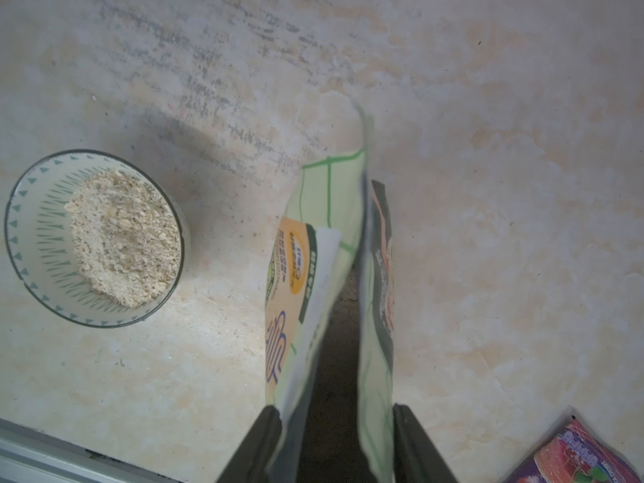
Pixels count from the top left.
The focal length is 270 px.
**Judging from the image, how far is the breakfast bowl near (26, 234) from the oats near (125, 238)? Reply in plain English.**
Estimated: 5.9 cm.

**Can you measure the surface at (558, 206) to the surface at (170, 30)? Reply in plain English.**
Estimated: 37.9 cm.

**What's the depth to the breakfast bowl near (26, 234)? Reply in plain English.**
Maybe 20.3 cm.

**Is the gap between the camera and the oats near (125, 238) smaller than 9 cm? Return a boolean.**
false

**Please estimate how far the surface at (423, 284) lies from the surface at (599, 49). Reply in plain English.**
The distance is about 25.2 cm.

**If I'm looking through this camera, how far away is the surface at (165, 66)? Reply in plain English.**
The depth is 24.8 cm.

